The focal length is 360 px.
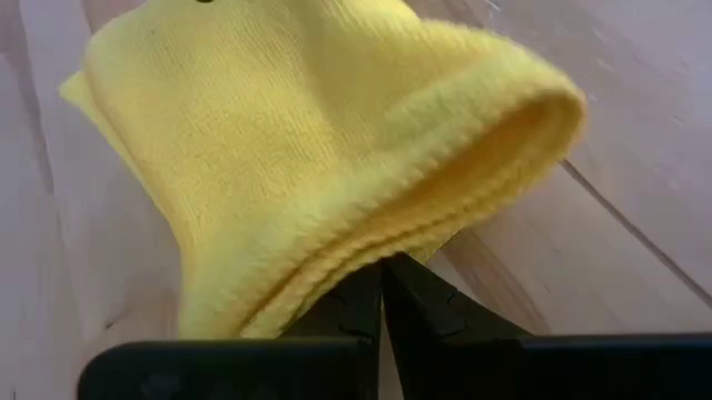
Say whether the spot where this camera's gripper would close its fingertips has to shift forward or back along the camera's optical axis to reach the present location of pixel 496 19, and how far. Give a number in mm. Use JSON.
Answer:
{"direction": "forward", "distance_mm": 21}

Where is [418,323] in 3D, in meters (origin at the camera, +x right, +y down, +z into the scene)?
(0.013, 0.025, 0.071)

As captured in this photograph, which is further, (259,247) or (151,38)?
(151,38)

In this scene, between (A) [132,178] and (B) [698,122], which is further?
(A) [132,178]

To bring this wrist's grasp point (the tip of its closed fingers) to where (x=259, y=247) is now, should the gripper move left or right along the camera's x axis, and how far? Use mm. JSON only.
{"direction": "left", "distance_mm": 35}

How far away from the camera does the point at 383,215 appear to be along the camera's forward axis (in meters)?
0.094

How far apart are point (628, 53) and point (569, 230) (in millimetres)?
61

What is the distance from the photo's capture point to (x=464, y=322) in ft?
0.205

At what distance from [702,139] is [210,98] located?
0.146 meters

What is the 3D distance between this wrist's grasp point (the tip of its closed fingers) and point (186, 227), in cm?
6.3

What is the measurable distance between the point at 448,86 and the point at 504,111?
0.048 ft

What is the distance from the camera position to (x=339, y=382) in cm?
3.5

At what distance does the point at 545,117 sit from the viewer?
0.288ft

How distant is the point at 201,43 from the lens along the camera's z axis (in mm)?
124

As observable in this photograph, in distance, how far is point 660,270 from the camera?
0.093 metres

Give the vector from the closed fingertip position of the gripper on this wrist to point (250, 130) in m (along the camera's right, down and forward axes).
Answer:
(-0.042, -0.040, 0.003)

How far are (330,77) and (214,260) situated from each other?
62 mm

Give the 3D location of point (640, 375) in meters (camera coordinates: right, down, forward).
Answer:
(0.028, 0.017, 0.035)

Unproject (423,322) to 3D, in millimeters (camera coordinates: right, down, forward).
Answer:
(13, 24, 69)

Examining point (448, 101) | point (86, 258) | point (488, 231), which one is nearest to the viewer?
point (448, 101)

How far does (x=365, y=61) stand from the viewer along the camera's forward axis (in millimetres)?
99

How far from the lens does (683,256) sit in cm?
9.2

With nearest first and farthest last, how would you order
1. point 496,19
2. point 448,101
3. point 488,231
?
point 448,101
point 488,231
point 496,19

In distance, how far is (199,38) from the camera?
125 mm

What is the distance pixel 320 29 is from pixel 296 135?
32mm

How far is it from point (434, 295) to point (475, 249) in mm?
40

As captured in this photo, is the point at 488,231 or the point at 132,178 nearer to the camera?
the point at 488,231
